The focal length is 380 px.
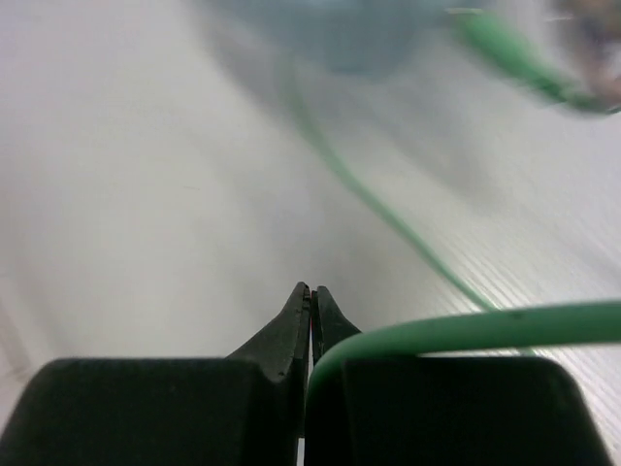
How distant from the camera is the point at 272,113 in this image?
0.779 ft

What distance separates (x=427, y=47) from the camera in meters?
0.217

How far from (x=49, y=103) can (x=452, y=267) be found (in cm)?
31.5

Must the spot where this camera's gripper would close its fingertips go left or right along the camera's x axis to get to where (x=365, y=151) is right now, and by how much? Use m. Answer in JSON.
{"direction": "right", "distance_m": 0.030}

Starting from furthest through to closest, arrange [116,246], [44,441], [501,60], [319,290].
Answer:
[116,246] > [501,60] > [319,290] > [44,441]

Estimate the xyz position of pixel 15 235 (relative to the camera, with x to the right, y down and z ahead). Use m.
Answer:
(-0.224, 0.000, 0.281)

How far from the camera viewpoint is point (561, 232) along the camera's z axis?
0.184 m

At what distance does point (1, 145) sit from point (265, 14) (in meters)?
0.233

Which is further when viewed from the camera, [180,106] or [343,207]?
[180,106]

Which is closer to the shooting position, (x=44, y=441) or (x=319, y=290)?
(x=44, y=441)

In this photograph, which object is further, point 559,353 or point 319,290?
point 559,353

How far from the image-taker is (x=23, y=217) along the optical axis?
281 mm

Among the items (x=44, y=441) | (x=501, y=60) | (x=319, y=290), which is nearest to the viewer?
(x=44, y=441)

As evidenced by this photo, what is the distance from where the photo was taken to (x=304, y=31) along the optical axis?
240mm

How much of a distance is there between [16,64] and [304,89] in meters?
0.252

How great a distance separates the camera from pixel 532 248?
187mm

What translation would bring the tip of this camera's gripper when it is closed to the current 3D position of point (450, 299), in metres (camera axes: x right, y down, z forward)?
(0.071, 0.009, 0.045)

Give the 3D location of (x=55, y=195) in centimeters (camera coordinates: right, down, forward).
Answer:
(-19.0, -2.9, 27.6)

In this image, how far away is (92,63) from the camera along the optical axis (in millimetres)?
286

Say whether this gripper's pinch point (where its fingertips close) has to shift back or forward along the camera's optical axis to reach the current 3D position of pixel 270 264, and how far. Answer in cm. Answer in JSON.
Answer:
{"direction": "forward", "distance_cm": 7.4}

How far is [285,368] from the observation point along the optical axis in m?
0.072

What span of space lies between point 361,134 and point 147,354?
0.612 feet

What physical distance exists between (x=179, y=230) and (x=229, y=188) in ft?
0.138

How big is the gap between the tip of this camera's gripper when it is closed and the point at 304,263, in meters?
0.069

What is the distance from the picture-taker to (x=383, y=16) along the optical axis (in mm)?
227

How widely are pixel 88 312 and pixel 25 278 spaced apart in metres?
0.064

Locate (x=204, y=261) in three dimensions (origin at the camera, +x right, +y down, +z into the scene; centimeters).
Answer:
(-6.8, 1.6, 23.5)
